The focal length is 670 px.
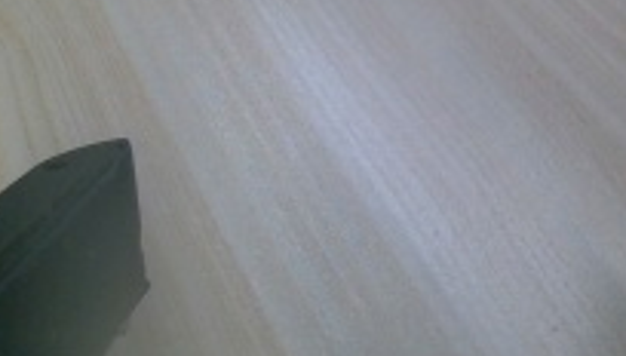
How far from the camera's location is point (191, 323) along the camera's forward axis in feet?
0.45

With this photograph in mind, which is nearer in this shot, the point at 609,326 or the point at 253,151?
the point at 609,326

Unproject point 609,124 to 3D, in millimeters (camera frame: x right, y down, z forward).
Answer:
(65, -12, 141)

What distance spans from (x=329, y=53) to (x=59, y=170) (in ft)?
0.28

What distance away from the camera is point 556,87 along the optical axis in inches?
5.74

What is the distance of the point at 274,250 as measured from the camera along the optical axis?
0.459ft

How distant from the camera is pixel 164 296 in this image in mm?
139

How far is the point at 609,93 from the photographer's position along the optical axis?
0.14 meters

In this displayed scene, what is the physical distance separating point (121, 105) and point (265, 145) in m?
0.04

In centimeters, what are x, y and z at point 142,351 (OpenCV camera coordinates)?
(-3.2, 3.3, 13.6)

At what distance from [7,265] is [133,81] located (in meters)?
0.10

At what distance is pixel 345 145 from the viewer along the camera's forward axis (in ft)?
0.48

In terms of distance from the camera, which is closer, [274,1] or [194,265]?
[194,265]

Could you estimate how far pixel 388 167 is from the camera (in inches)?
5.65

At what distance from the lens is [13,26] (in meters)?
0.17

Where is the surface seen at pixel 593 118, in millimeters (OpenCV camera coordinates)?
(62, -13, 142)

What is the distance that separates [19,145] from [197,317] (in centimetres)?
5.9

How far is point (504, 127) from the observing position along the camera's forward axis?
144 mm

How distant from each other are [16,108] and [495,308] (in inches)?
4.56

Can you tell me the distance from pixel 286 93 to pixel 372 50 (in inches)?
0.89
